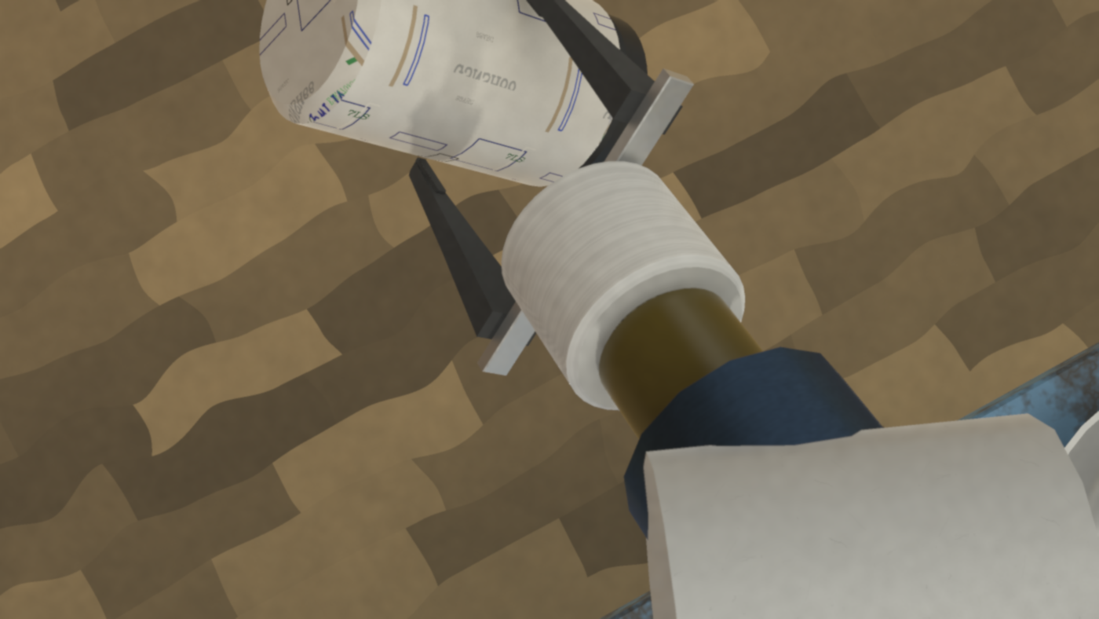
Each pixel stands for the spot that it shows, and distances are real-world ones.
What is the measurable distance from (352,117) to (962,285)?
3.232 ft

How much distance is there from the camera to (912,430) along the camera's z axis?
45.6 cm

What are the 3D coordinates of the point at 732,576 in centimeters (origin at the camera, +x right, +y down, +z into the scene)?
(4.6, 6.8, 41.3)

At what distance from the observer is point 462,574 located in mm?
1451

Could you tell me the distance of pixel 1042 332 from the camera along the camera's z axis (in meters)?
1.476

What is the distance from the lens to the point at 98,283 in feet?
4.843

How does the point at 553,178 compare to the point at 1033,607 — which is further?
the point at 553,178

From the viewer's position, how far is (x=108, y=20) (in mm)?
1501

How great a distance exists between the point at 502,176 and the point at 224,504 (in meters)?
0.863

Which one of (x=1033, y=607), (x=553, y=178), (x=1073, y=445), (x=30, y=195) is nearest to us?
(x=1033, y=607)

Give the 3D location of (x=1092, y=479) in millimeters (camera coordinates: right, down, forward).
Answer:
(265, 83, 796)

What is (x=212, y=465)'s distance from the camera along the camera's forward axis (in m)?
1.460

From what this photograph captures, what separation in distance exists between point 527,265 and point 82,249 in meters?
1.023

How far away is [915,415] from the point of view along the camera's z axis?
1468 mm

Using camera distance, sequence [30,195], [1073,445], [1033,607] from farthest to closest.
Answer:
[30,195]
[1073,445]
[1033,607]

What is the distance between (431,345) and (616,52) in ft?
2.972

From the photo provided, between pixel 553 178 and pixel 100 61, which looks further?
pixel 100 61

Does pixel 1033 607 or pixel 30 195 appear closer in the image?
pixel 1033 607

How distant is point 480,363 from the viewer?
1.976 feet

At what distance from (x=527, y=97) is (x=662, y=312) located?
14.9 cm

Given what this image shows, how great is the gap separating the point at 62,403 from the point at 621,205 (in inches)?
41.07

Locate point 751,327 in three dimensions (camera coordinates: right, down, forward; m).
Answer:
(0.183, 0.017, 1.475)

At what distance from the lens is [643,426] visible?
1.660 feet
